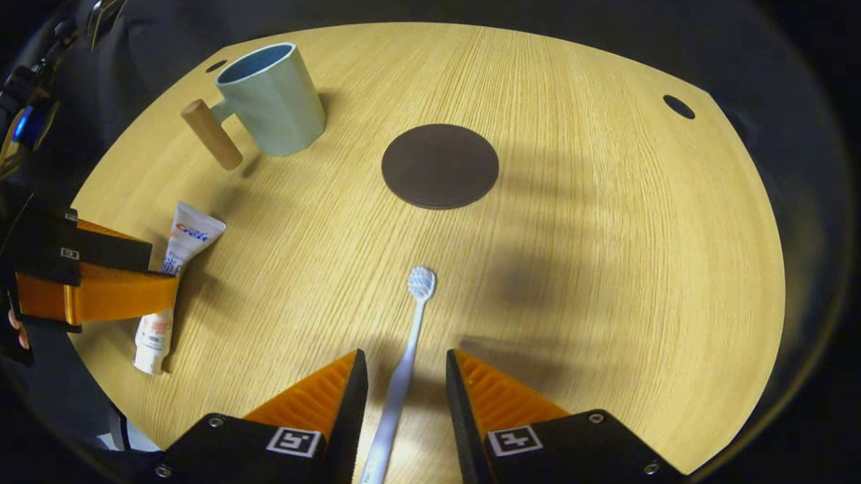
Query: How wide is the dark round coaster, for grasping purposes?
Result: Roughly 3.4 in
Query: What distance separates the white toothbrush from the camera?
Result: Roughly 6.6 in
